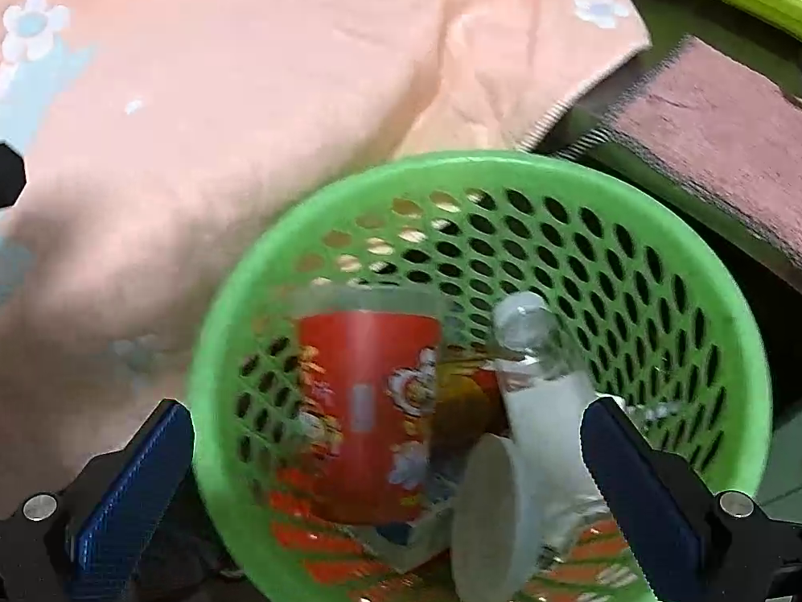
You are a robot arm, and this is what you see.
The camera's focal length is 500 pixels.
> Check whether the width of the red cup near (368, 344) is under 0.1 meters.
Yes
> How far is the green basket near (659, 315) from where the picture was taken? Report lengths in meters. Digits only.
0.254
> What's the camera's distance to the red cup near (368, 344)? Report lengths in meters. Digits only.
0.227
